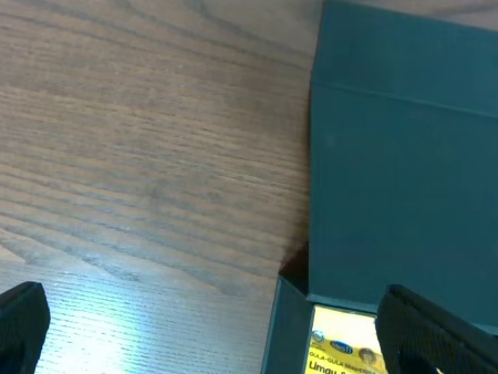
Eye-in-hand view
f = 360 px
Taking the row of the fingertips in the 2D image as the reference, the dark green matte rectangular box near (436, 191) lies above it.
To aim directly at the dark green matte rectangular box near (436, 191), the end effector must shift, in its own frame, down.
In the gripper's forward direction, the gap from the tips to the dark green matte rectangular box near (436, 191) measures 163 mm.
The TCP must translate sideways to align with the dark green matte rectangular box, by 169 mm right.
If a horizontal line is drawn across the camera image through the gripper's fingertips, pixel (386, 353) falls below it.
